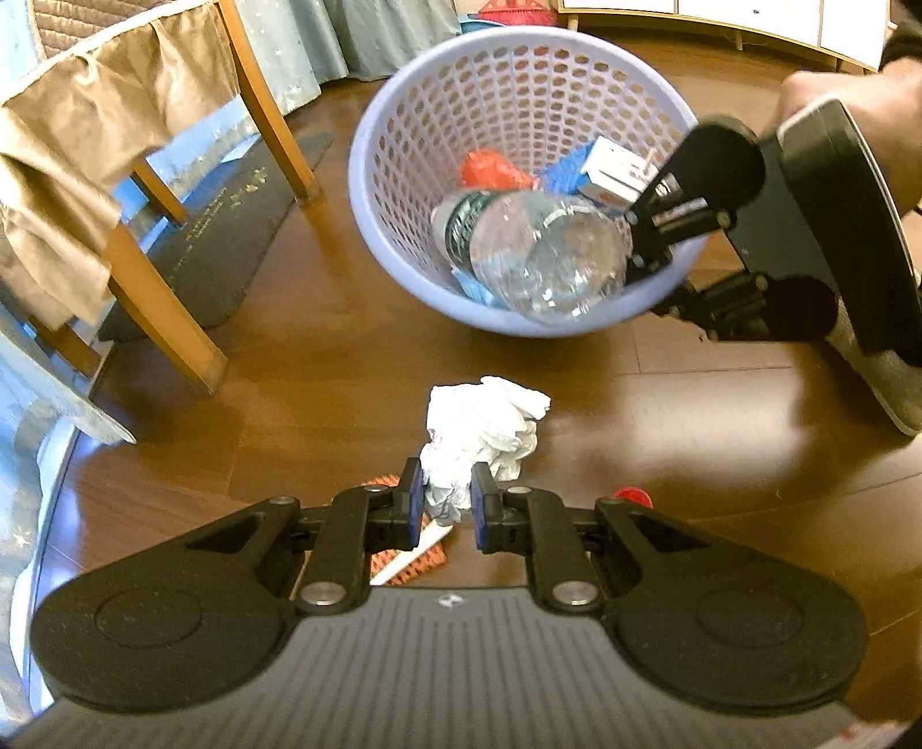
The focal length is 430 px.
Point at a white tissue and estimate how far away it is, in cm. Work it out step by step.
Position in the image: (484, 422)
Endpoints: (450, 523), (497, 377)
Apparent size = sqrt((497 - 450)^2 + (523 - 377)^2) = 153 px
True size: about 5.5 cm
Distance from the camera = focal length * true size / apparent size = 430 * 5.5 / 153 = 15.5 cm
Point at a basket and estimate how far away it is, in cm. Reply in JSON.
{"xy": [504, 11], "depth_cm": 109.9}
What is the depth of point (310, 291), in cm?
53.3
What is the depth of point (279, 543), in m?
0.078
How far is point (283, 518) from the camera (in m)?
0.085
